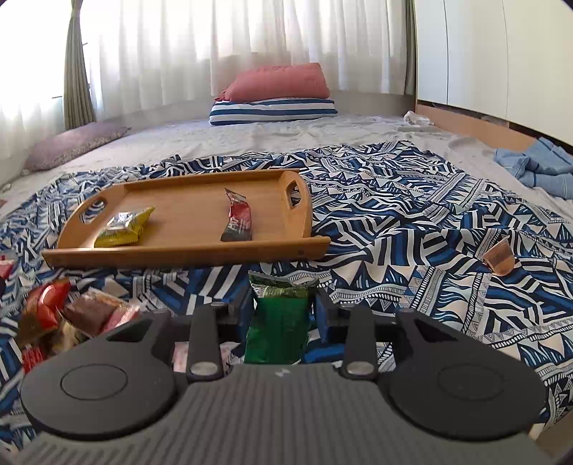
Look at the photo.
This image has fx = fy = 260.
point x=297, y=35 distance from point x=193, y=33 (millimeters): 658
point x=229, y=112 z-depth (millimeters): 1224
depth excess of point x=340, y=252 over point x=295, y=410 (millimeters): 246
distance camera to point x=297, y=35 (millimeters): 1357
